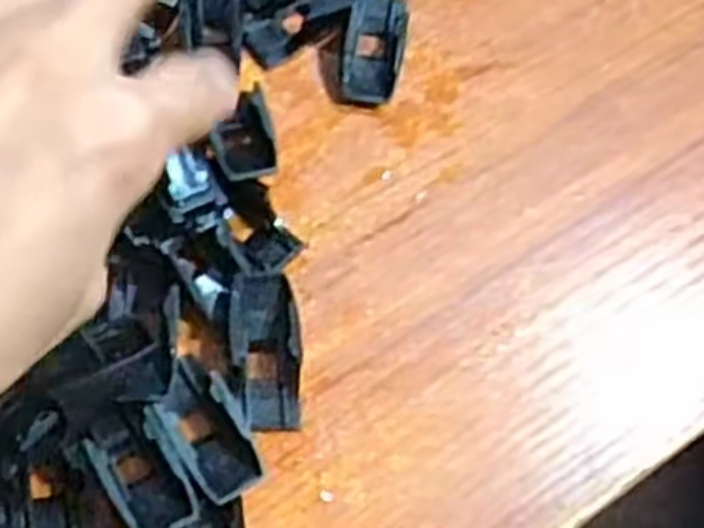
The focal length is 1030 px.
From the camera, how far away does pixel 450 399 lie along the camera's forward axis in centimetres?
28.1

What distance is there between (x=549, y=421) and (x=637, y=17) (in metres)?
0.144

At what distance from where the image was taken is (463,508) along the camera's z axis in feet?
0.882

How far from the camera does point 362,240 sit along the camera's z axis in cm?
29.7

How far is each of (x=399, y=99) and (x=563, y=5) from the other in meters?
0.070

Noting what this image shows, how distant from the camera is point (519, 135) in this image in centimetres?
31.9

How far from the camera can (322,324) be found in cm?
28.4

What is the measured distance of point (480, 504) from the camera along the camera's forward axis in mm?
270

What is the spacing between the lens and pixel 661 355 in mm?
296

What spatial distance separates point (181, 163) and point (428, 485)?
0.344ft

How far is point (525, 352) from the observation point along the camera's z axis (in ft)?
0.949

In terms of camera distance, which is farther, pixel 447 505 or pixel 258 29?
pixel 258 29

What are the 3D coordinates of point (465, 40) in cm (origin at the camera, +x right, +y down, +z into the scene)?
(3.6, -7.2, 33.2)

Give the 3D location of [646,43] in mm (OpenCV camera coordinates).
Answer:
(95, -72, 343)

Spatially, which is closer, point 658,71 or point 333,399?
point 333,399

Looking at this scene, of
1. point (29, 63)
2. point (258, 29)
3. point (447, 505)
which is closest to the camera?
point (29, 63)

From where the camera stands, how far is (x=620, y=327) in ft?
0.977

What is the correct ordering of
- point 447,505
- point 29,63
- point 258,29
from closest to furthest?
point 29,63
point 447,505
point 258,29

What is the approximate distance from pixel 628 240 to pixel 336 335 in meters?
0.092

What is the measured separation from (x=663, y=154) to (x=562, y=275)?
0.056 metres

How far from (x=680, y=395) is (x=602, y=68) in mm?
108

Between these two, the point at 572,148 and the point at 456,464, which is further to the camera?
the point at 572,148

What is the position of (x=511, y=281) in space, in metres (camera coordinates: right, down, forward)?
(0.045, 0.005, 0.298)
